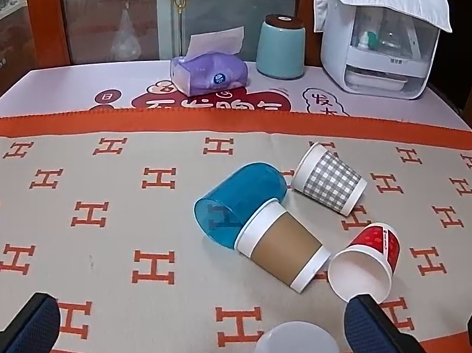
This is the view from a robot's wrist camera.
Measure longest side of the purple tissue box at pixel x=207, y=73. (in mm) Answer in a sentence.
I'd put the purple tissue box at pixel x=207, y=73 at 158 mm.

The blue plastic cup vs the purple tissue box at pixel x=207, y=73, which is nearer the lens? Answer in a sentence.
The nearer one is the blue plastic cup.

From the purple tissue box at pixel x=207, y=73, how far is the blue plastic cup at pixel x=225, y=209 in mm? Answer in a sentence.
It's about 381 mm.

